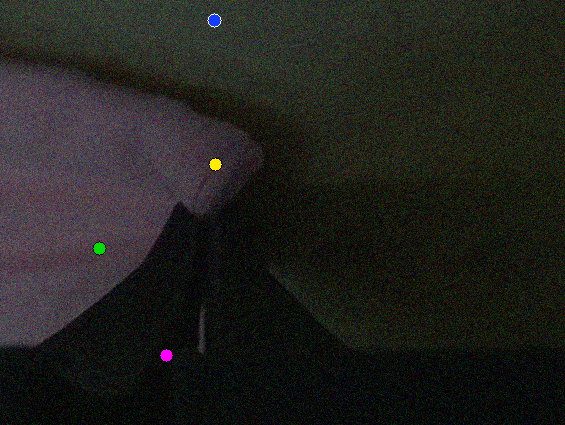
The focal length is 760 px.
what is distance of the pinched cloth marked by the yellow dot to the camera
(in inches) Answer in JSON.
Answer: {"value_in": 5.7}
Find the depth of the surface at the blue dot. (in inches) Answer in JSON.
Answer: {"value_in": 5.6}
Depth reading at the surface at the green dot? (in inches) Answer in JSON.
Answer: {"value_in": 6.5}
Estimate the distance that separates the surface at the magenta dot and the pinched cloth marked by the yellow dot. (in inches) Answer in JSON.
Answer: {"value_in": 2.7}
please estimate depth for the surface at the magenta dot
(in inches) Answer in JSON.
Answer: {"value_in": 3.2}
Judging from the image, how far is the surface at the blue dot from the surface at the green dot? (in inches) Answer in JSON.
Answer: {"value_in": 2.3}
